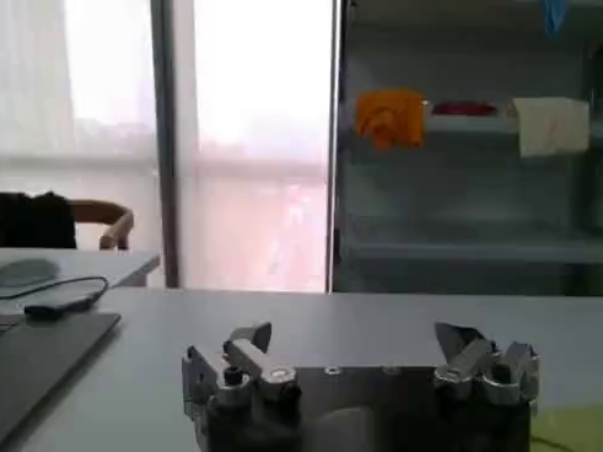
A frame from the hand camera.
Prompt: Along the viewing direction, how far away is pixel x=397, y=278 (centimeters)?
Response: 151.5

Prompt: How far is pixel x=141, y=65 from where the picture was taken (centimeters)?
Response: 171.4

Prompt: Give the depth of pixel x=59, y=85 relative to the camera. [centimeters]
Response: 175.5

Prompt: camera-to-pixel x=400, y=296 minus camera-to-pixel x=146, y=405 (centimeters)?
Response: 24.7

